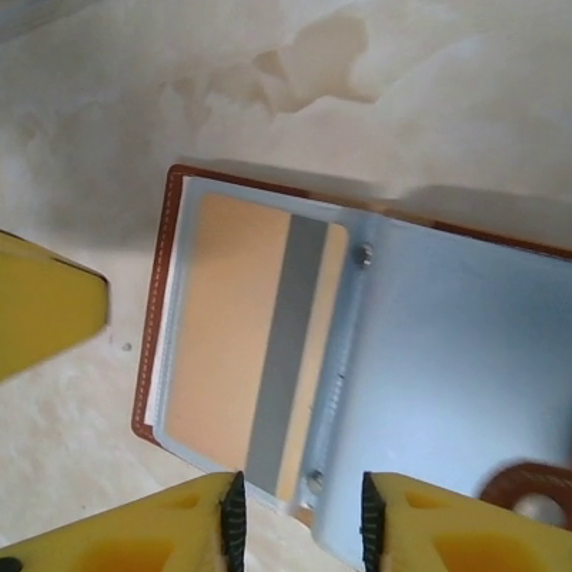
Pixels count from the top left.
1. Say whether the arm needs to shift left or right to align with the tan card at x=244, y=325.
Looks like left.
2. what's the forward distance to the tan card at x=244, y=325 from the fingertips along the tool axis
Looks like 8.4 cm.
